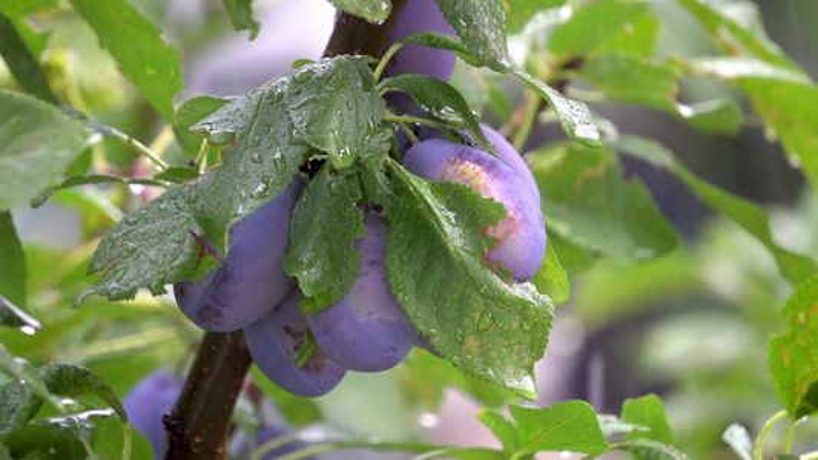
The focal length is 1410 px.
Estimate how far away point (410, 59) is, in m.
0.432
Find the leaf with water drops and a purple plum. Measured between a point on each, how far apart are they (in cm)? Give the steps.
Leaf with water drops: at (462, 284), depth: about 37.4 cm
Purple plum: at (366, 313), depth: about 38.8 cm
Difference in the image plane: about 2.8 cm
Depth difference = 38.8 - 37.4 = 1.4 cm
Straight-line distance = sqrt(difference in the image plane^2 + depth difference^2) = sqrt(2.8^2 + 1.4^2) = 3.1 cm
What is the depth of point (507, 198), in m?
0.381
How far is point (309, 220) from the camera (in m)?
0.383
